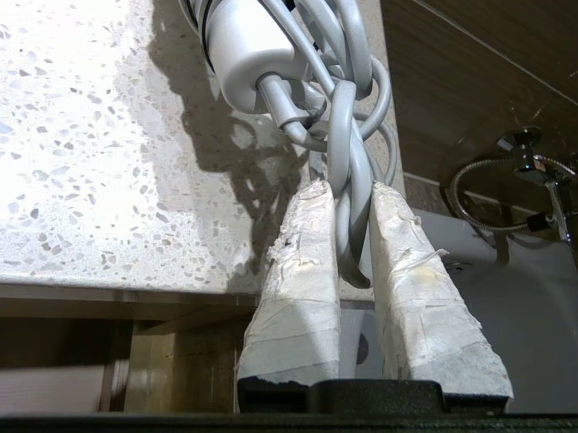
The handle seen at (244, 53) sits 12.0 centimetres from the camera.
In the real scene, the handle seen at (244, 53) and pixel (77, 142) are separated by 9.1 centimetres, point to point.
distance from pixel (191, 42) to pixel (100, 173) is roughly 9.0 centimetres
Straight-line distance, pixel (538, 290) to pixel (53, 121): 83.8 centimetres.
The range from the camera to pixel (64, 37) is 18.1 centimetres.
